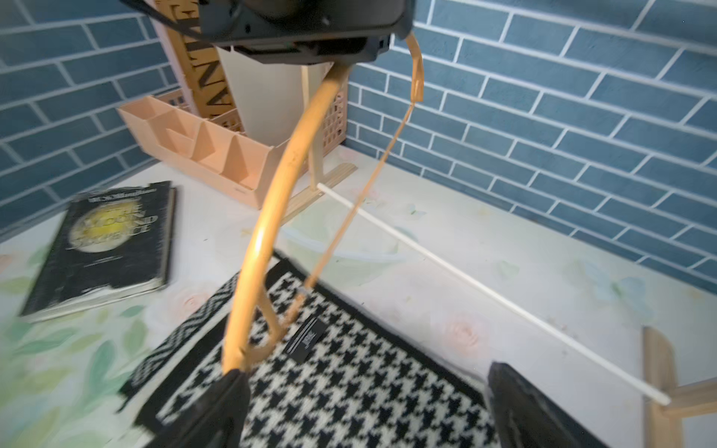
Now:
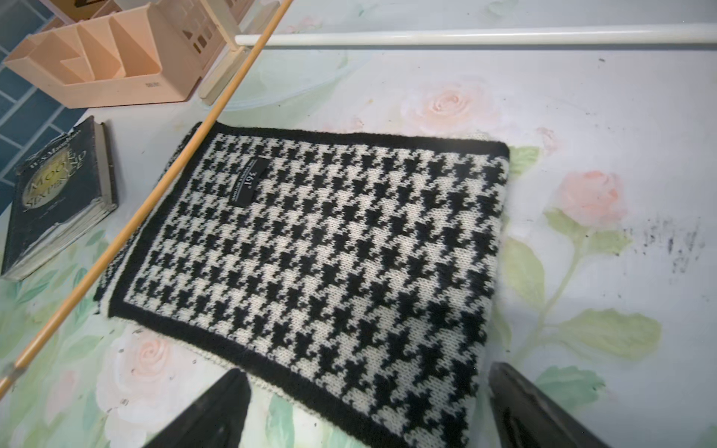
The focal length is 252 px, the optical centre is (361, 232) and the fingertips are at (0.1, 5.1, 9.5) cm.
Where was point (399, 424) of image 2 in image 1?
out of view
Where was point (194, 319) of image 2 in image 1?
out of view
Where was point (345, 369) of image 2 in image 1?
out of view
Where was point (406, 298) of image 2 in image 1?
out of view
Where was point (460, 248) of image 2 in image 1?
out of view
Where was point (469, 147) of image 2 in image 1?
[478, 398]
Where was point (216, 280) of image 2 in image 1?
[257, 433]
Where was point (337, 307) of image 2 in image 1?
out of view
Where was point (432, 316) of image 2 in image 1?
out of view
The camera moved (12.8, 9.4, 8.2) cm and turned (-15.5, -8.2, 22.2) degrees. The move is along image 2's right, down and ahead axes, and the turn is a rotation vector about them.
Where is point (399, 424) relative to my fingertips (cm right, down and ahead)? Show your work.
In image 1: out of view, so can't triangulate
Depth by eye ≈ 15.0 cm
Right of the camera ≈ 2.2 cm
Down from the camera ≈ 10.7 cm
Offset = (right, down, depth) − fingertips = (2.2, 10.7, 15.0) − (0.1, 5.1, 9.5) = (2.1, 5.6, 5.5) cm
Between the fingers? no
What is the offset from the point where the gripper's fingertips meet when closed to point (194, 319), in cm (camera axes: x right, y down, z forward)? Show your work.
In image 1: out of view, so can't triangulate
Depth by eye ≈ 21.2 cm
Right of the camera ≈ -14.1 cm
Down from the camera ≈ 6.8 cm
Offset = (right, down, depth) − fingertips = (-14.1, 6.8, 21.2) − (0.1, 5.1, 9.5) = (-14.2, 1.7, 11.7) cm
Between the fingers? no
